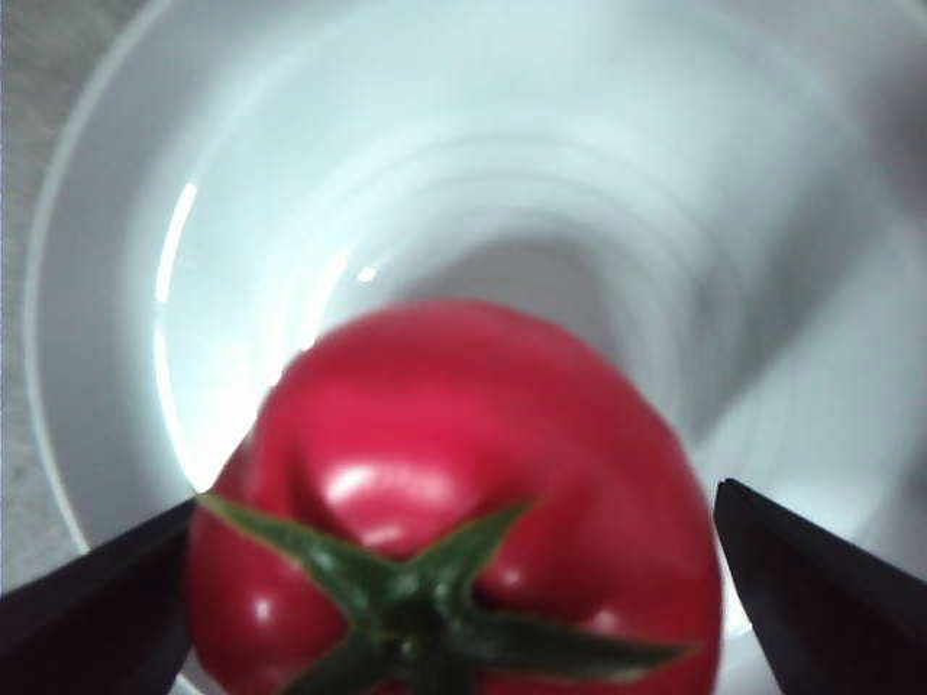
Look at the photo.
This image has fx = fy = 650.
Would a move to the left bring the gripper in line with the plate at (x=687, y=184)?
No
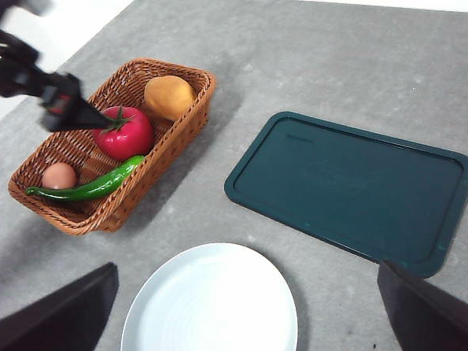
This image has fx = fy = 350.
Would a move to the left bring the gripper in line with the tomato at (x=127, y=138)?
Yes
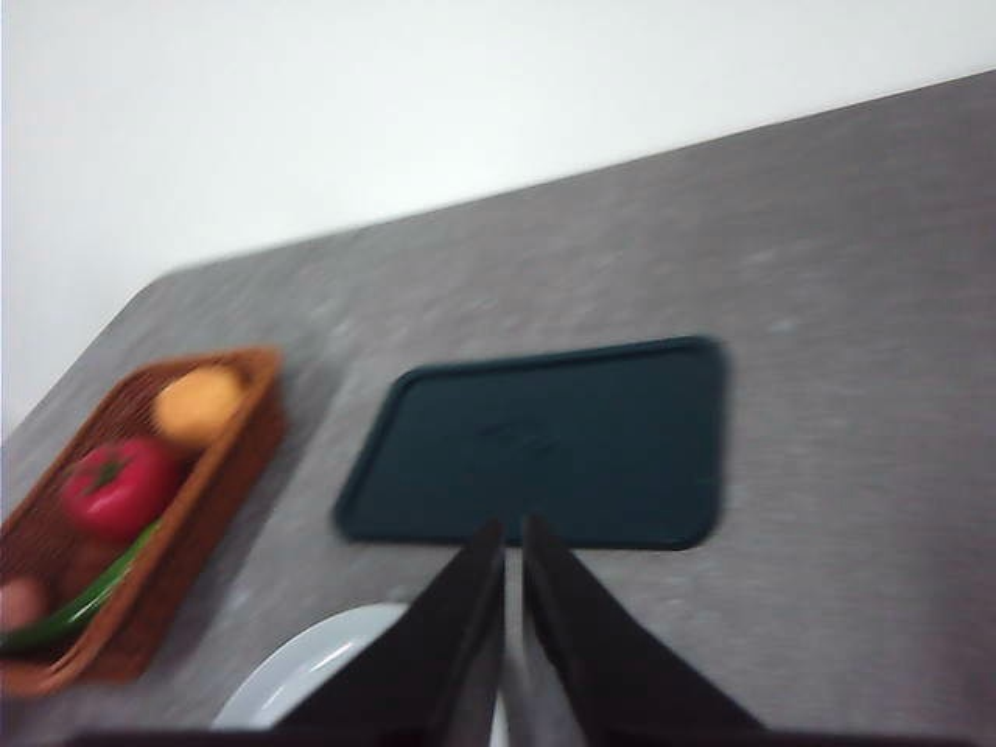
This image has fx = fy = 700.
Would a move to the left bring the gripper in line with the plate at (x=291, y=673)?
Yes
